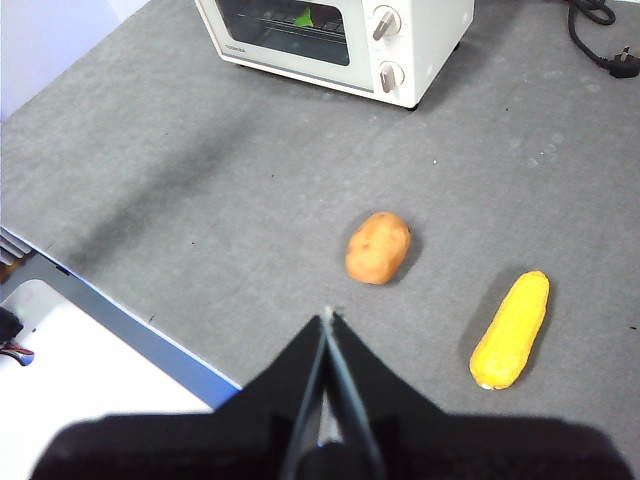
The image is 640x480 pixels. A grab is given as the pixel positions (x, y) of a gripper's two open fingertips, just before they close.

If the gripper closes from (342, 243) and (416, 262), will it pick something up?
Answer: Yes

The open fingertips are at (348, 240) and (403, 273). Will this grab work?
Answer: Yes

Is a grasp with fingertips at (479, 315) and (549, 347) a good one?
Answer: Yes

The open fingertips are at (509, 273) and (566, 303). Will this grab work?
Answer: No

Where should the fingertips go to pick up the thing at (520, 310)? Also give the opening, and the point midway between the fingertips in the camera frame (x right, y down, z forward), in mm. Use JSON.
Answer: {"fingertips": [[483, 316], [543, 348]], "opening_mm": 61, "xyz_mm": [184, 94, 451]}

